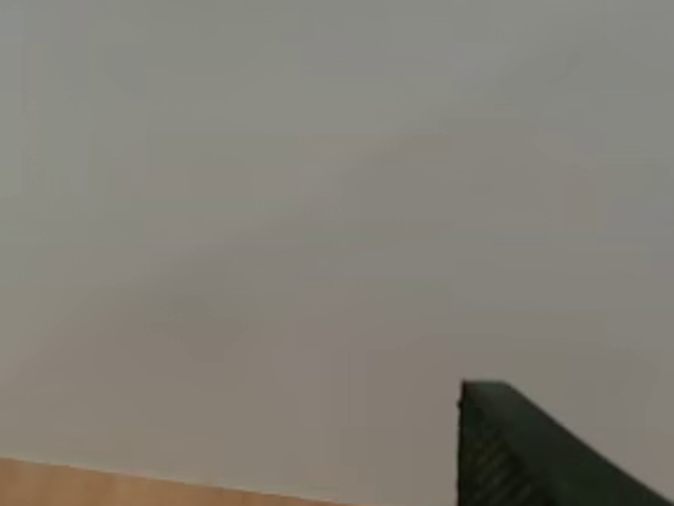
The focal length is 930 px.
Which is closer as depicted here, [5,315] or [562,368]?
[562,368]

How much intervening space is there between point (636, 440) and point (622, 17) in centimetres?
25.1

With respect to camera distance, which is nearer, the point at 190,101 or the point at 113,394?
the point at 190,101

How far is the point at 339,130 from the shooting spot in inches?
15.26

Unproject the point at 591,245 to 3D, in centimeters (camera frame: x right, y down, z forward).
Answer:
(11.0, -0.4, 41.0)

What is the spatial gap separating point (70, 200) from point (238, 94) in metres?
0.116

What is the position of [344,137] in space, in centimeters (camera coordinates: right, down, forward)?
(0.3, -4.9, 39.0)

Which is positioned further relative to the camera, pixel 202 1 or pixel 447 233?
pixel 447 233

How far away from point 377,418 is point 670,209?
0.685ft

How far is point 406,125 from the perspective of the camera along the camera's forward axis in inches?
14.95

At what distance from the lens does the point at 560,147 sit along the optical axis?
0.375m

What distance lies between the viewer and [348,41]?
13.99 inches

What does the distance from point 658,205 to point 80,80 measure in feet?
0.817

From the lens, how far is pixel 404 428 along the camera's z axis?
0.525 meters

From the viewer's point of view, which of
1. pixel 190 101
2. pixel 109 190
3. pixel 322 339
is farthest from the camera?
pixel 322 339

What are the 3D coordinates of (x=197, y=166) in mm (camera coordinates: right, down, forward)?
(-63, -39, 416)

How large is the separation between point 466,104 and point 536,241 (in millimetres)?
79

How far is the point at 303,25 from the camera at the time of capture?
1.159 ft

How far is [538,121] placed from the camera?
14.50 inches

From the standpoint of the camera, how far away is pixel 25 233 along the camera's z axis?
47.1 centimetres

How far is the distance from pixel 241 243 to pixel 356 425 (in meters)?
0.143

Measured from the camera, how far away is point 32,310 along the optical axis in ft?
1.695

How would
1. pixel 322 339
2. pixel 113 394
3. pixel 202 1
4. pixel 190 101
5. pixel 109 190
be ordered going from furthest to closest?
pixel 113 394
pixel 322 339
pixel 109 190
pixel 190 101
pixel 202 1
